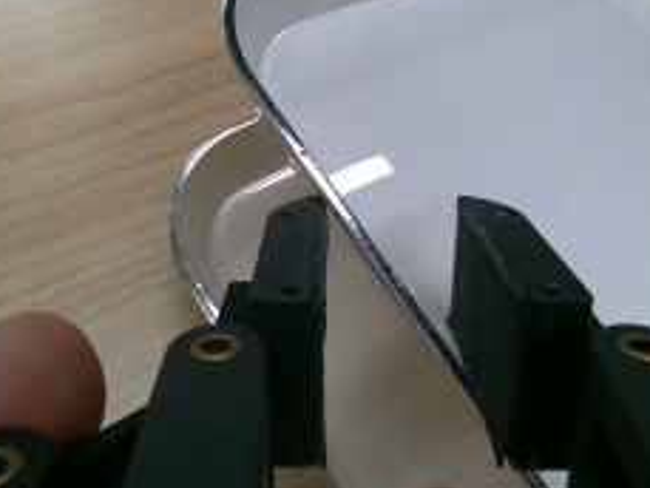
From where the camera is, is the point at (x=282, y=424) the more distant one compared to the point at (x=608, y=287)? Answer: no
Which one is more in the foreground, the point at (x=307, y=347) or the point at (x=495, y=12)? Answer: the point at (x=307, y=347)
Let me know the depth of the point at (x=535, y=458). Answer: 78 millimetres
